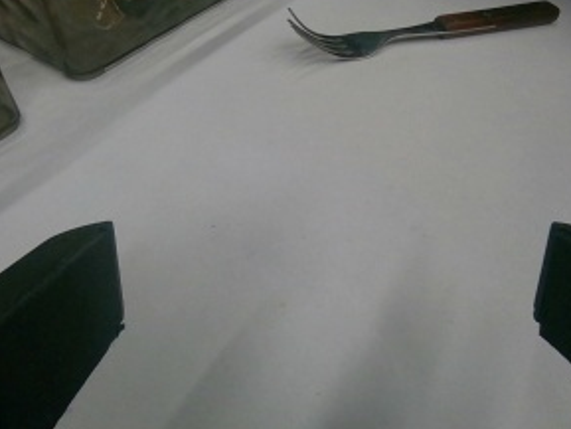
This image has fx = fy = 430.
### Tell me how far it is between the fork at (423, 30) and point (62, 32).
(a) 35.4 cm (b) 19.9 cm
b

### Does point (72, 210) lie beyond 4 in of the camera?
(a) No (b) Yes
b

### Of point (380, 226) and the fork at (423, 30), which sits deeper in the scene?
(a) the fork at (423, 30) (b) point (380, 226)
a

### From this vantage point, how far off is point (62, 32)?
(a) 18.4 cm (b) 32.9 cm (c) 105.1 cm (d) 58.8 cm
a

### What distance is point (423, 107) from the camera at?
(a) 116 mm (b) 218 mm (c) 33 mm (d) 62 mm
b

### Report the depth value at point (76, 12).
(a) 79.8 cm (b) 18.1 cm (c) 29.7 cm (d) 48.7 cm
b

